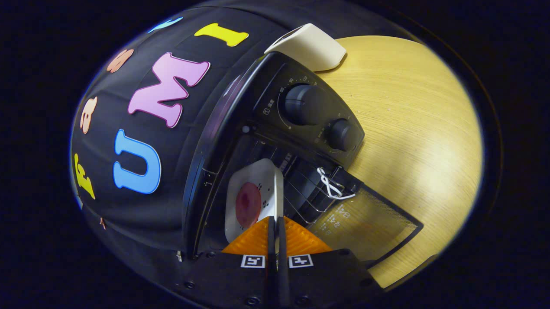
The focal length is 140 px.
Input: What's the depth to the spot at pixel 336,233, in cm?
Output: 16.7 centimeters
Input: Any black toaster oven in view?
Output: yes
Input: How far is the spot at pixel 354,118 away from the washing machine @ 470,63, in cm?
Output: not found
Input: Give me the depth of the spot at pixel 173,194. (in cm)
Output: 57.6 centimeters
